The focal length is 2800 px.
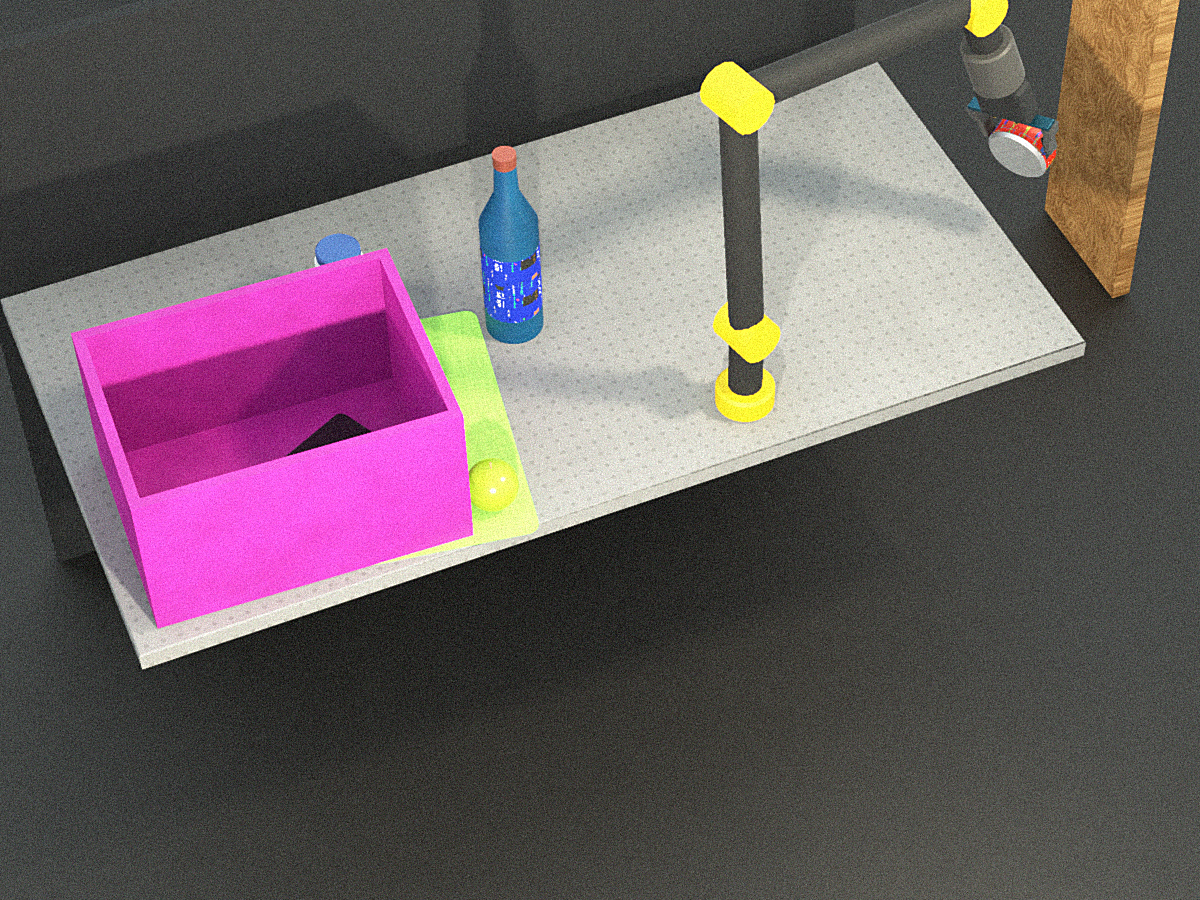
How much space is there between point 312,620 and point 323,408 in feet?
2.084

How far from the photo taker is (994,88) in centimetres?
349.3

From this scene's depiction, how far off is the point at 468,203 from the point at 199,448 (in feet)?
1.815

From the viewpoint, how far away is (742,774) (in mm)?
3941

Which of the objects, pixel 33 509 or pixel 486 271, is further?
pixel 33 509

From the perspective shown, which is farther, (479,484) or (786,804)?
(786,804)

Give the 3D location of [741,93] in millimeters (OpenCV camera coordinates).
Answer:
(159, -400, 3146)

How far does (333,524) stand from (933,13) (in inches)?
37.06

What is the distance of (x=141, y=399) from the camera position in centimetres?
348.5

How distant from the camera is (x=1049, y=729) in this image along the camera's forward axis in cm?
398.1

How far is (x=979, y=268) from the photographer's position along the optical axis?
3.736 metres

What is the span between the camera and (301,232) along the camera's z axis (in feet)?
12.496

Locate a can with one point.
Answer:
[1019,148]

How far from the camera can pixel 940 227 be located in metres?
3.789

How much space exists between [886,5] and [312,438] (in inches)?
74.99

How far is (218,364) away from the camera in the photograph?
348.9cm

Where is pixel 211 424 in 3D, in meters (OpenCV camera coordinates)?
(-0.494, -0.032, 3.561)

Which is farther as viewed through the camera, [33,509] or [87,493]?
[33,509]
